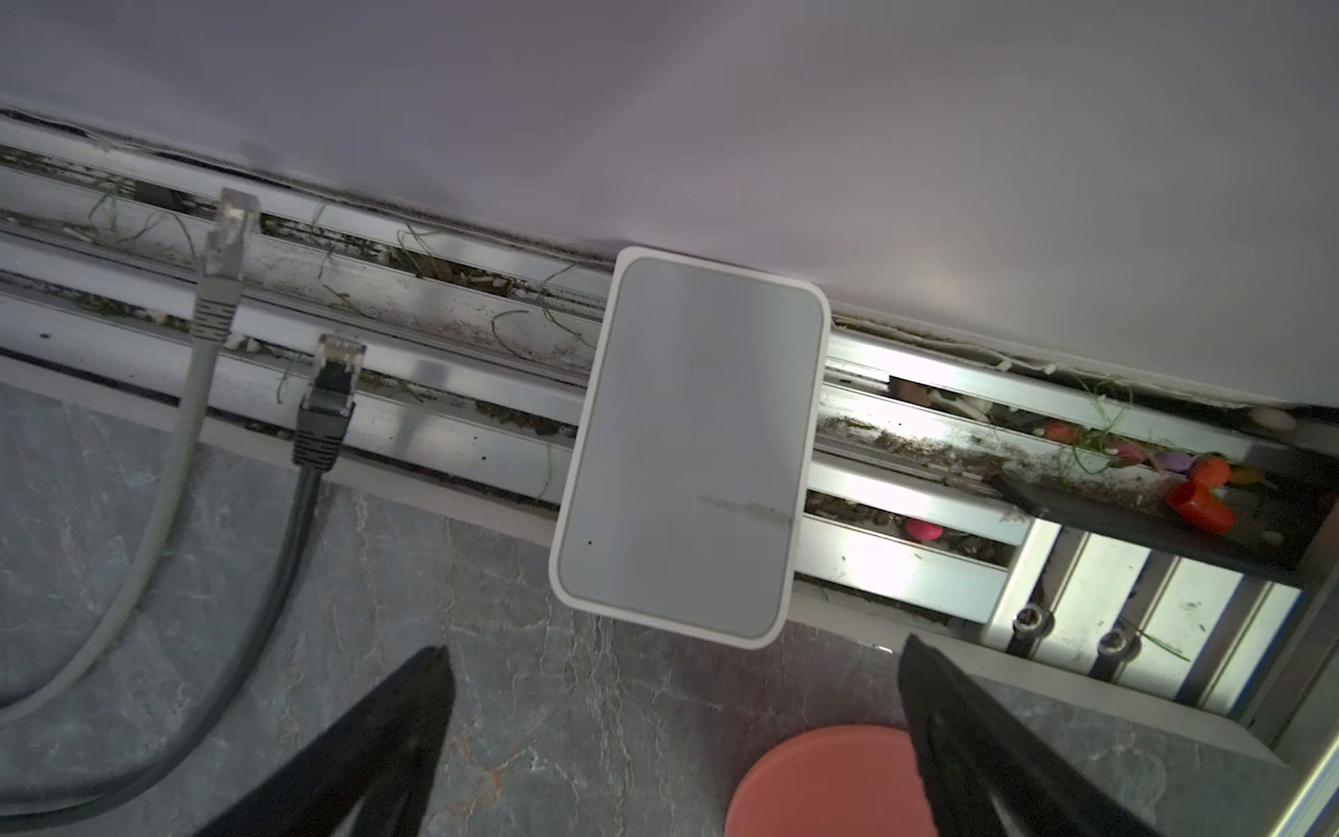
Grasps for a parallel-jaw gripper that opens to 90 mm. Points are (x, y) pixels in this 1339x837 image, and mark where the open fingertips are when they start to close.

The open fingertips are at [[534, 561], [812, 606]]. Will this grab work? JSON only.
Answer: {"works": true}

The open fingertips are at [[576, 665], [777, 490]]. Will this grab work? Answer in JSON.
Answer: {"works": false, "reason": "slips"}

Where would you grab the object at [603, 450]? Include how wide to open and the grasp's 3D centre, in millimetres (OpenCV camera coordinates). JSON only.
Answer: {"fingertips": [[547, 497], [815, 557]], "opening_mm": 83, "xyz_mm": [1, 35, 143]}

